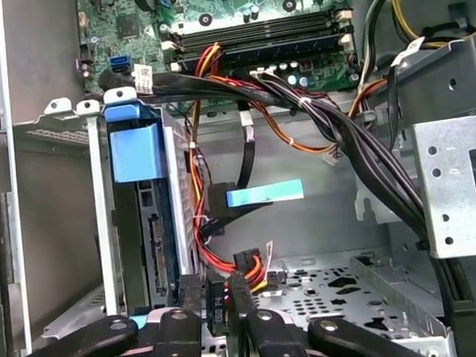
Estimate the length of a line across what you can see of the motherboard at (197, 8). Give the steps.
True span ≈ 24.5 cm
Edge pixels: (77, 9), (349, 7)
Span in the image = √((349 − 77)² + (9 − 7)²) = 272 px
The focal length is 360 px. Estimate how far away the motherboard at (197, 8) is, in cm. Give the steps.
Depth = focal length × true span ÷ span in the image = 360 × 24.5 ÷ 272 = 32.4 cm
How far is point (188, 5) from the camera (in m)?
0.330
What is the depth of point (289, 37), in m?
0.314
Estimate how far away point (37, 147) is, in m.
0.246
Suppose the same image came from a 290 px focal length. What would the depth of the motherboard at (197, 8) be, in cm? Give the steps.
Depth = focal length × true span ÷ span in the image = 290 × 24.5 ÷ 272 = 26.1 cm
